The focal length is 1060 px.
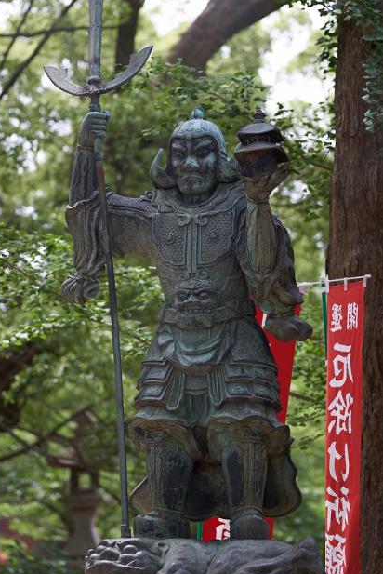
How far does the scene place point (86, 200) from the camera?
536 centimetres

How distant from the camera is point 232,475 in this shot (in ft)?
15.8

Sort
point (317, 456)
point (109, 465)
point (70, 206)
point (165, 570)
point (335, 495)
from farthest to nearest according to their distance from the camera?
point (317, 456) > point (109, 465) > point (335, 495) > point (70, 206) > point (165, 570)

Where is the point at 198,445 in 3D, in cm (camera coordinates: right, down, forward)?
(3, 74, 499)

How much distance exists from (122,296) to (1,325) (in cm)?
164

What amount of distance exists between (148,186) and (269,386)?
786 centimetres

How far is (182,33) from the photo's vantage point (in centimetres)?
1296

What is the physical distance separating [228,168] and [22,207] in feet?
28.7

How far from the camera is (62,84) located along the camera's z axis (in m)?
5.39

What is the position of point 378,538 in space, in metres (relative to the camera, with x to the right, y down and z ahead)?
(1.24, 1.66, 6.99)

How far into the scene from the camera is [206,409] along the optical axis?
4951mm

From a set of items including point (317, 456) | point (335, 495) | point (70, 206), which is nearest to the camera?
point (70, 206)

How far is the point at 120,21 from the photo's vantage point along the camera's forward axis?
1303 centimetres

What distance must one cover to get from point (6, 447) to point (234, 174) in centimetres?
1247

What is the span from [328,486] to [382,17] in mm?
3305

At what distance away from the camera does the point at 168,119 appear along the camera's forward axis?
926cm

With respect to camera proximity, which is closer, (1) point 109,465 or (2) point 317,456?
(1) point 109,465

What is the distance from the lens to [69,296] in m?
5.45

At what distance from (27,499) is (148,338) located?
9447mm

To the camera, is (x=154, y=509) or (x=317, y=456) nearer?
(x=154, y=509)

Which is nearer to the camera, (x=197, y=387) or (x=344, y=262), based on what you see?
(x=197, y=387)

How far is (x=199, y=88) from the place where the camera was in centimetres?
901

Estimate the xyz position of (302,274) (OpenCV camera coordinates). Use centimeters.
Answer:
(166, -18, 1587)
